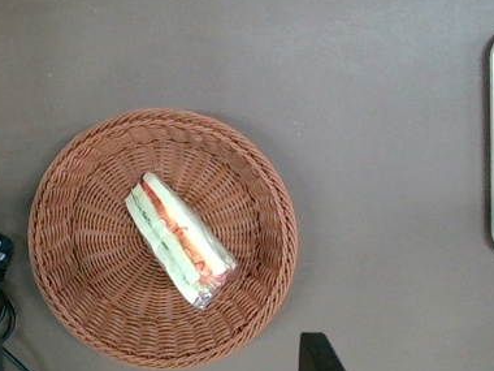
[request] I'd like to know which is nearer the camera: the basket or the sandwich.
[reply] The sandwich
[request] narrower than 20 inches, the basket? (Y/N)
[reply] Y
